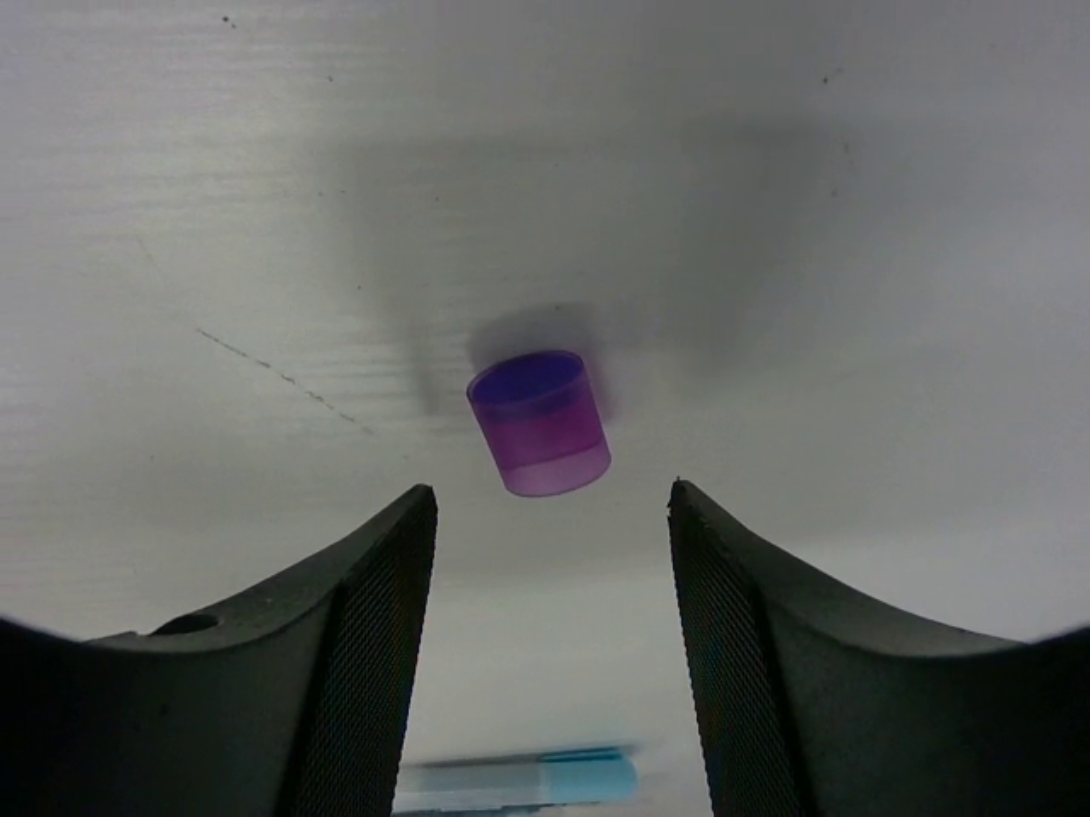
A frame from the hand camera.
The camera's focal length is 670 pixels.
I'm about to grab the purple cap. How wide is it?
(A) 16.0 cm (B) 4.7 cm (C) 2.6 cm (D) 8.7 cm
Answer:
(C)
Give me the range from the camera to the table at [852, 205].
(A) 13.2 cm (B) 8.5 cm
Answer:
(A)
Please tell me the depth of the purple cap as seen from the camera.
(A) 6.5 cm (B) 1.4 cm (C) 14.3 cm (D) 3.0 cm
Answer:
(C)
